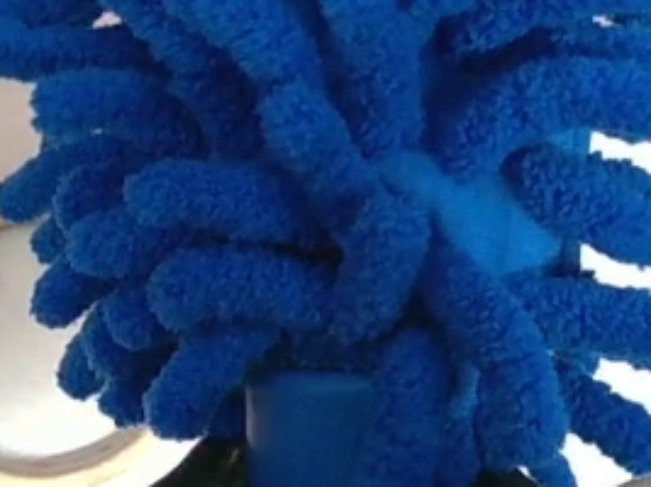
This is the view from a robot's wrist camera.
Operator: Using depth, how far is the surface at (101, 115) from the surface at (240, 283)? Round it. Spell it out.
Robot: One inch.
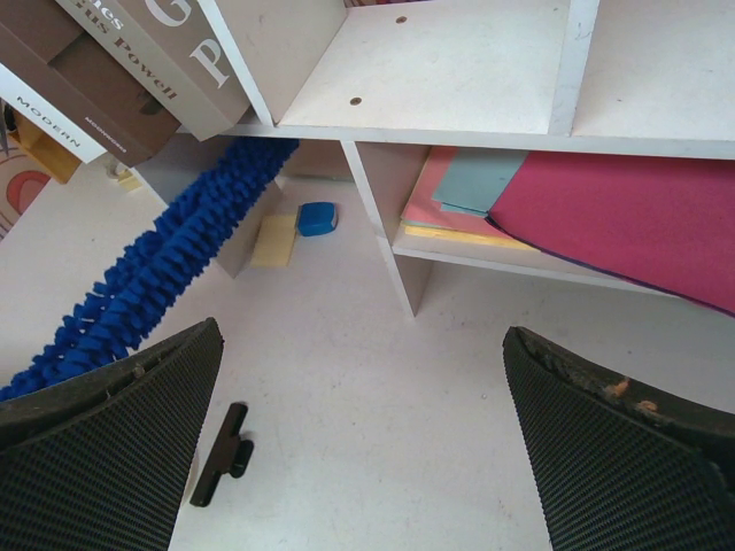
Operator: Using depth, how far is the surface at (167, 401) from the surface at (647, 408)? Round it. Spell it out.
Robot: Four inches.
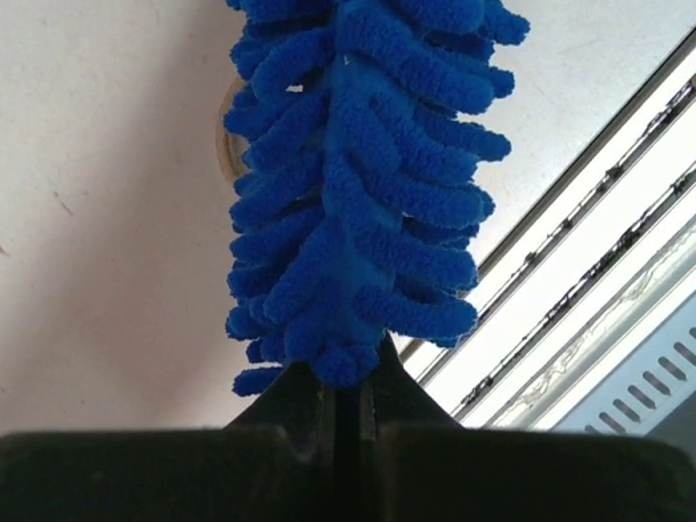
Operator: Using depth, how far is the surface at (151, 368) from the surface at (147, 247)? Round it. Spell it out.
Robot: Three inches.
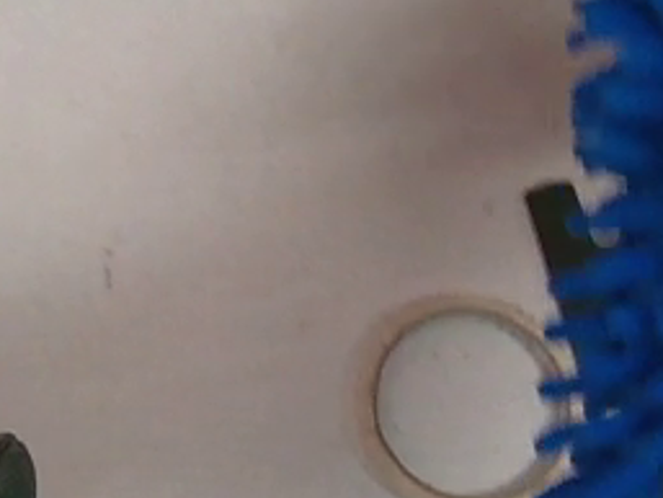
Operator: Using depth, how far is the surface at (130, 230) from the surface at (176, 385)? Round it. Spell it out.
Robot: Three inches.
